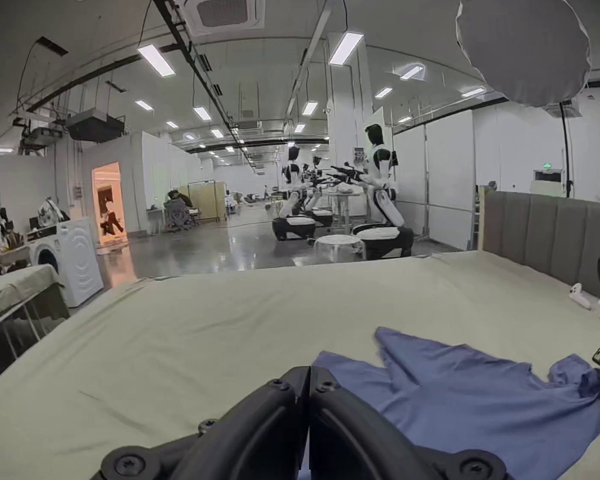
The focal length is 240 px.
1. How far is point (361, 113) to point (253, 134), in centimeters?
423
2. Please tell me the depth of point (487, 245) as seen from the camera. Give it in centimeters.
111
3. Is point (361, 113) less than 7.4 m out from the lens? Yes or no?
yes
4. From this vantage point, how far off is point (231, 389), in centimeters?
36
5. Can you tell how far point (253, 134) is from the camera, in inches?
332
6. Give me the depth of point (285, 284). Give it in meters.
0.88
